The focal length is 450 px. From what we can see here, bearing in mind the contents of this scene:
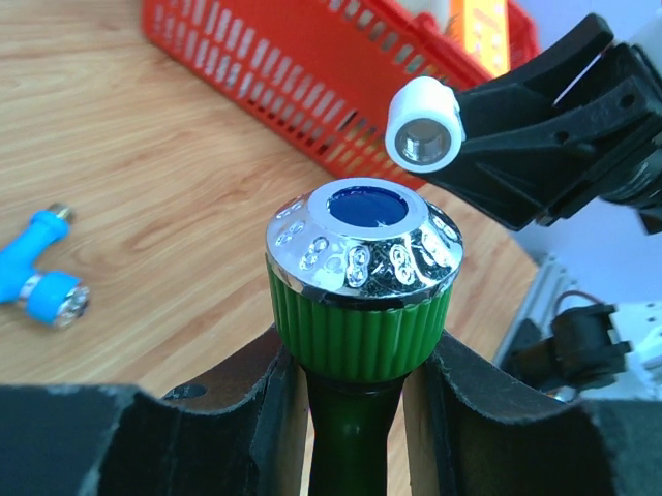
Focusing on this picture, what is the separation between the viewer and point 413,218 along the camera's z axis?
0.273 ft

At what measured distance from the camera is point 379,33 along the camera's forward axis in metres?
0.438

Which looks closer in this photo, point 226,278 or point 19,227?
point 19,227

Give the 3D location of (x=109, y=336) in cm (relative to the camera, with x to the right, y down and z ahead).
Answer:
(-17.6, 7.0, 36.6)

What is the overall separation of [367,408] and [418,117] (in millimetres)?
154

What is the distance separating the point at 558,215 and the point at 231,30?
1.335ft

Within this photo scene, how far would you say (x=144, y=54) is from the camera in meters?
0.544

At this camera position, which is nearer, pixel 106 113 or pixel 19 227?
pixel 19 227

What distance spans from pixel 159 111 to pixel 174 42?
0.309 ft

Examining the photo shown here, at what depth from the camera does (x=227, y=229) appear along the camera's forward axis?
1.561 ft

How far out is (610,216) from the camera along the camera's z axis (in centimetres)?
72.9

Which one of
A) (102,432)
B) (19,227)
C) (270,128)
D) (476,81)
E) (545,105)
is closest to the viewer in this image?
(102,432)

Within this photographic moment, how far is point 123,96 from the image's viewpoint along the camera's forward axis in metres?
0.496

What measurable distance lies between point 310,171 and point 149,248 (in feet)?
0.795

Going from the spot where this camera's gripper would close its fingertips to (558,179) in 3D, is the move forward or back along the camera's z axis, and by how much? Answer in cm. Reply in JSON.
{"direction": "forward", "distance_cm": 8.8}

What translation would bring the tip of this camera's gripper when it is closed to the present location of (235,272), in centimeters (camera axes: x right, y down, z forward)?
(-10.4, 0.5, 30.6)

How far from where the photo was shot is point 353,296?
0.075 m

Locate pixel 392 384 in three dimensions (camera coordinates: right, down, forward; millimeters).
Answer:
(14, 31, 99)

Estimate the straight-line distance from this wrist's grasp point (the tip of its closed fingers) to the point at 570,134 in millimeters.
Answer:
150

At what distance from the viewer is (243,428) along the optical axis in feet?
0.204

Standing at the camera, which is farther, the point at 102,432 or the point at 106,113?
the point at 106,113

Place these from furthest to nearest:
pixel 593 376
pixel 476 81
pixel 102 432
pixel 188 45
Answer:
pixel 188 45 → pixel 593 376 → pixel 476 81 → pixel 102 432

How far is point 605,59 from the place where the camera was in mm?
234

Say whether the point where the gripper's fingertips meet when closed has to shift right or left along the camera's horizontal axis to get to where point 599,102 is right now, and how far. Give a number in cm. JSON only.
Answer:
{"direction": "right", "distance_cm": 12.2}

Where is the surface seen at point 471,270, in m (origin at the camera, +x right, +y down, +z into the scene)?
(0.212, 0.033, 0.661)

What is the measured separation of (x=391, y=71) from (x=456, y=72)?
0.225 feet

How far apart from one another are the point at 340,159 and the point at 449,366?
510 millimetres
